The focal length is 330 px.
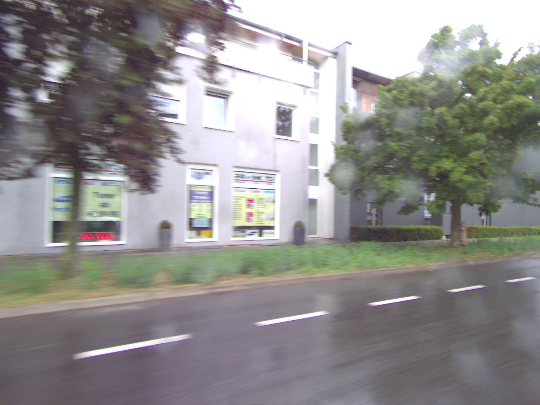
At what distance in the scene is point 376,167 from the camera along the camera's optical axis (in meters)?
12.8

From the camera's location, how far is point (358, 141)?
1196 centimetres

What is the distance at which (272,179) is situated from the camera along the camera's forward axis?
14515 millimetres

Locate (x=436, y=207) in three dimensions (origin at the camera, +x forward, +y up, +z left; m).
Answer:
(9.91, -0.14, -4.88)

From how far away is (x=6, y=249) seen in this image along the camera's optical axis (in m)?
9.40

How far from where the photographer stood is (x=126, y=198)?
440 inches

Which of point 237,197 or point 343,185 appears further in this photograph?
point 237,197

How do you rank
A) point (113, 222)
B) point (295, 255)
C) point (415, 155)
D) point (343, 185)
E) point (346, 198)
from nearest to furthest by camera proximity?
1. point (295, 255)
2. point (415, 155)
3. point (343, 185)
4. point (113, 222)
5. point (346, 198)

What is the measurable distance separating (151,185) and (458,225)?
10.6m

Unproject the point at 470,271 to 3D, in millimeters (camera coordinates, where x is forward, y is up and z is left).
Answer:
(8039, -1577, -4773)

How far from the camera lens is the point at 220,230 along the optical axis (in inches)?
513

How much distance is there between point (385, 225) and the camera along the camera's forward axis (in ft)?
54.2

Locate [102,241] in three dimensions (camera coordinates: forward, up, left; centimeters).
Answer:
(1075, -123, 552)

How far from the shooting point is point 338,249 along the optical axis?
846 cm

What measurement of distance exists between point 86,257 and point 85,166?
1.86 m

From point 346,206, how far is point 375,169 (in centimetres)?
603

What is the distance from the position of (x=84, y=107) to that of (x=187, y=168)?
6772 millimetres

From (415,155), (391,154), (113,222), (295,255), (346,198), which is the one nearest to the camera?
(295,255)

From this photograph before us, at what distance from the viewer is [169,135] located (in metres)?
7.67

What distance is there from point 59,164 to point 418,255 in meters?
9.01

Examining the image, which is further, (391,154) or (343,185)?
(343,185)

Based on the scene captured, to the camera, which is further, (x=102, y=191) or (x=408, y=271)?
(x=102, y=191)

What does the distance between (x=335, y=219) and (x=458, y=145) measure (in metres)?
8.42
